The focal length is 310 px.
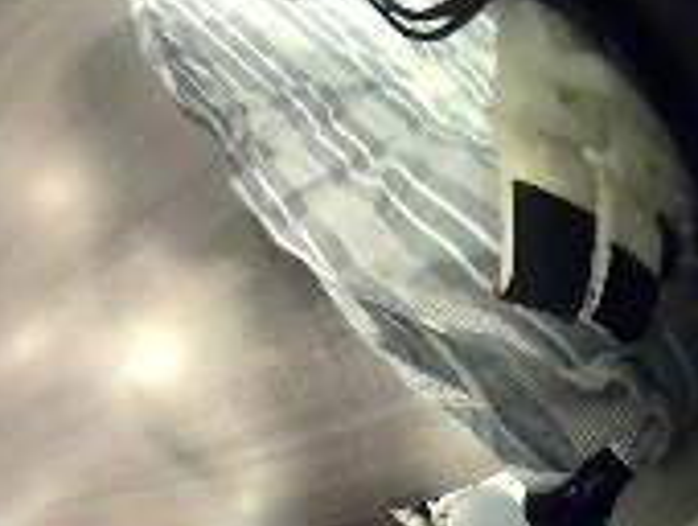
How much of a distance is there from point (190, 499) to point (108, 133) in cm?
33.0

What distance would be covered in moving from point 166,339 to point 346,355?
134mm

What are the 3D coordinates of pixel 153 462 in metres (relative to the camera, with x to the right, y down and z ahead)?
(-0.162, 0.174, 0.194)

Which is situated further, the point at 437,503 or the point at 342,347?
the point at 437,503

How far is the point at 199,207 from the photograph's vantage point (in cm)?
19.9

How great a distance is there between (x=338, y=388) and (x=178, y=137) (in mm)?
209

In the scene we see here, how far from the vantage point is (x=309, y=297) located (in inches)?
8.40

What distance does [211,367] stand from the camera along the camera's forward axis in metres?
0.203

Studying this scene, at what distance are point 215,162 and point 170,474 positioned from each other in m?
0.266

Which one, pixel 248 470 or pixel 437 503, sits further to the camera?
pixel 437 503

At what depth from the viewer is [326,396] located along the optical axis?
218 millimetres

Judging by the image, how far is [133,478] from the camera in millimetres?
190

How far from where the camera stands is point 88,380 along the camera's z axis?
18.2cm

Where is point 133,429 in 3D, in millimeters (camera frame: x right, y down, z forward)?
(-176, 137, 190)

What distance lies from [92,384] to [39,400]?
0.082 m

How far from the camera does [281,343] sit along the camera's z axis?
0.211m

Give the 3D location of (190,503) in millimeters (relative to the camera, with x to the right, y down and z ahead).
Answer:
(-129, 222, 201)

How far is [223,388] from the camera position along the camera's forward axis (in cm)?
20.5

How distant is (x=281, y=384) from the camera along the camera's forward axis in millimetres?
212

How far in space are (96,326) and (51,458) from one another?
0.625 ft

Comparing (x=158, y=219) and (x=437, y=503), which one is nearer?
(x=158, y=219)
